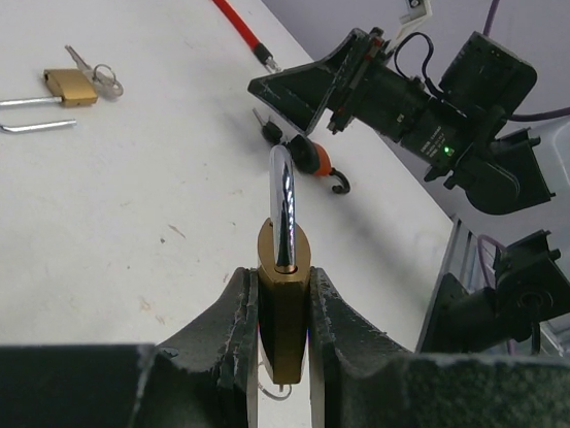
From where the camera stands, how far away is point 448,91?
370 mm

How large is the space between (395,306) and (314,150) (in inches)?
7.65

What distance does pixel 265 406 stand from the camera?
0.867 ft

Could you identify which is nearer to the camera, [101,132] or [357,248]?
[101,132]

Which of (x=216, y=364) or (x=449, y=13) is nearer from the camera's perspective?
(x=216, y=364)

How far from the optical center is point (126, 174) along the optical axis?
0.302 meters

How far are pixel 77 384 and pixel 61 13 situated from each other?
419mm

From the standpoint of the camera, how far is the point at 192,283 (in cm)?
28.4

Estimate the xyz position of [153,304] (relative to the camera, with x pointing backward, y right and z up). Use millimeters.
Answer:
(-256, -84, -58)

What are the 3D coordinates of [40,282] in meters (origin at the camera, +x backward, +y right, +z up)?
(-0.221, -0.135, -0.038)

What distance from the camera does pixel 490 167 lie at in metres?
0.362

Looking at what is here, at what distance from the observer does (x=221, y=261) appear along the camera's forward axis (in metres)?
0.312

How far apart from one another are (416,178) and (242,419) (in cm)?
69.9

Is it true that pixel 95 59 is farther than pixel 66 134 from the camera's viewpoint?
Yes

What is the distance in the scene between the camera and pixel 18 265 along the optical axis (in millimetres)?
218

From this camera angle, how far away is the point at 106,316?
9.17 inches

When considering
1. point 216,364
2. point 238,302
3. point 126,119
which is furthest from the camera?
point 126,119

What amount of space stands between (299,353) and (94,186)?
0.212 metres

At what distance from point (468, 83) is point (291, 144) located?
0.185 metres

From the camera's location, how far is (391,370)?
0.124 ft

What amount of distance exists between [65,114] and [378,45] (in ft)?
0.861

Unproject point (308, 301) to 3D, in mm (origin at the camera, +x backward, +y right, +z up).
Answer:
(-121, 7, -26)

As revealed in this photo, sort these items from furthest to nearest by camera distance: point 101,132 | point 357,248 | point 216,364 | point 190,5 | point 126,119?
point 190,5, point 357,248, point 126,119, point 101,132, point 216,364
